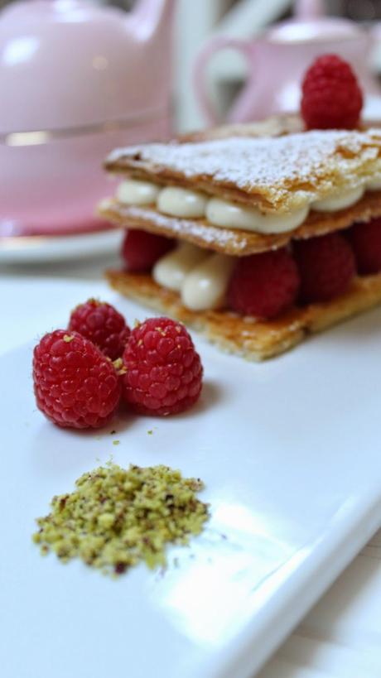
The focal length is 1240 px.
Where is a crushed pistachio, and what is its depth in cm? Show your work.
Location: (122, 517)
Opposite edges: (33, 536), (205, 504)
Apparent size = √((205 − 33)² + (536 − 504)²) = 175 px
Real size ≈ 4.1 cm
Distance = focal length × real size ÷ apparent size = 1240 × 4.1 ÷ 175 = 29.1 cm
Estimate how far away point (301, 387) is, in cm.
35.5
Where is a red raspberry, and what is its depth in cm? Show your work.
Location: (74, 381)
Opposite edges: (46, 334), (100, 425)
Apparent size = √((100 − 46)² + (425 − 334)²) = 106 px
Real size ≈ 2.8 cm
Distance = focal length × real size ÷ apparent size = 1240 × 2.8 ÷ 106 = 32.8 cm
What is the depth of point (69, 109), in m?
0.462
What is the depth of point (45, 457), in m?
0.323
